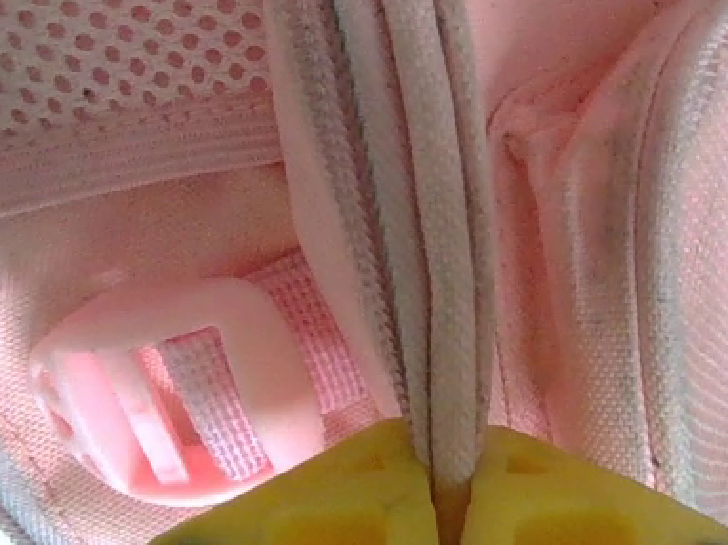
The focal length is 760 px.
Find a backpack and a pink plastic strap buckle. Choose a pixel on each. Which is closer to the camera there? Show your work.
Backpack: at (303, 86), depth ≈ 8.0 cm
Pink plastic strap buckle: at (96, 391), depth ≈ 10.2 cm
Compare the depths: 8.0 < 10.2
Closer to the camera: backpack
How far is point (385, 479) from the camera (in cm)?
7.6
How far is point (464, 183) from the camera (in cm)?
8.0
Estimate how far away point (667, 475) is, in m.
0.111
